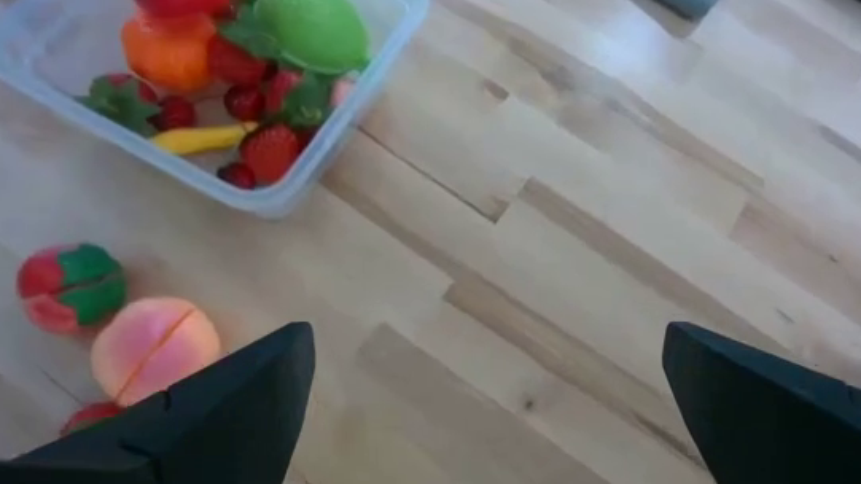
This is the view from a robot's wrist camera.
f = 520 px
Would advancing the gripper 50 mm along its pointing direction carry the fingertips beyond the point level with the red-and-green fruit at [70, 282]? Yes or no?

No

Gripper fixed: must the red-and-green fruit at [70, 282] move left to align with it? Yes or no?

No

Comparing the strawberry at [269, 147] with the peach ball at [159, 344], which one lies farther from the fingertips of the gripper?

The strawberry

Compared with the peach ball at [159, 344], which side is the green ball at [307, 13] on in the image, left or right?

Right

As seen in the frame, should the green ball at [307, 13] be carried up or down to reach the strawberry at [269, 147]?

Down

